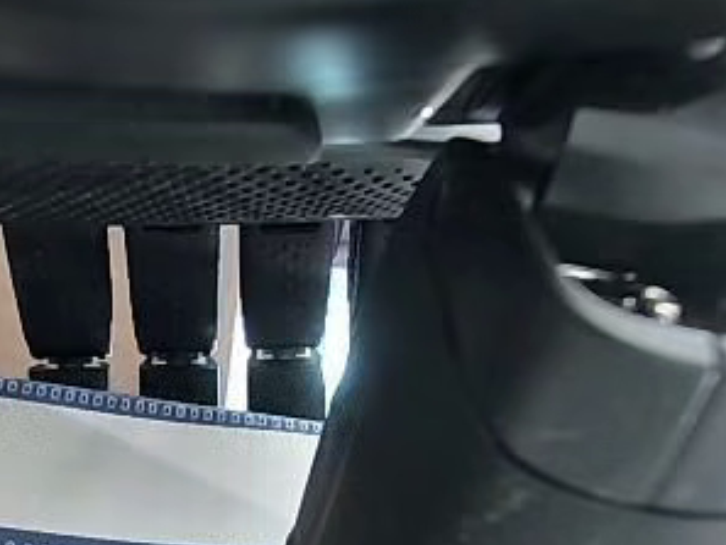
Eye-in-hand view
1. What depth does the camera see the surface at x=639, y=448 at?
about 5.7 cm
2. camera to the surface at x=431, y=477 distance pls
about 6.3 cm
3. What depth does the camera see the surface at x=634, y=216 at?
about 6.0 cm
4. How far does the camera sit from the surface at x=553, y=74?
about 5.8 cm
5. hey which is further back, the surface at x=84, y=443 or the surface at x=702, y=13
the surface at x=84, y=443
